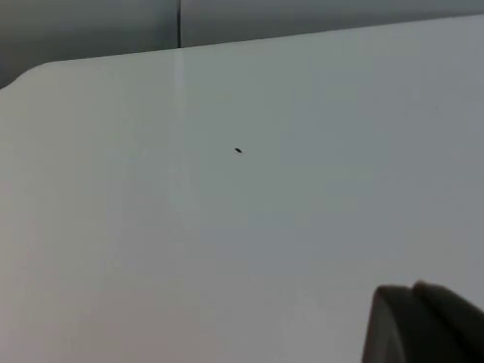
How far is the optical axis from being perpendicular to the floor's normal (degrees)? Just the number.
59
